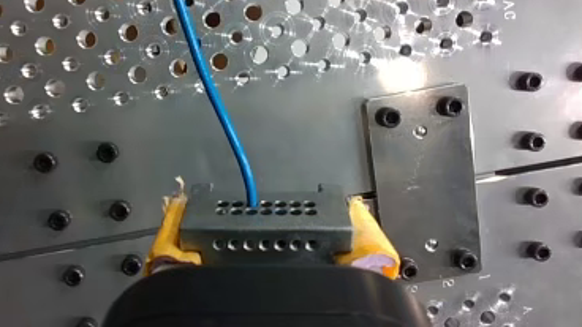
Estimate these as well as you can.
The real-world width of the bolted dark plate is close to 5.2 cm.
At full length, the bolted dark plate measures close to 10.0 cm.
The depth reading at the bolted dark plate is 24.2 cm.
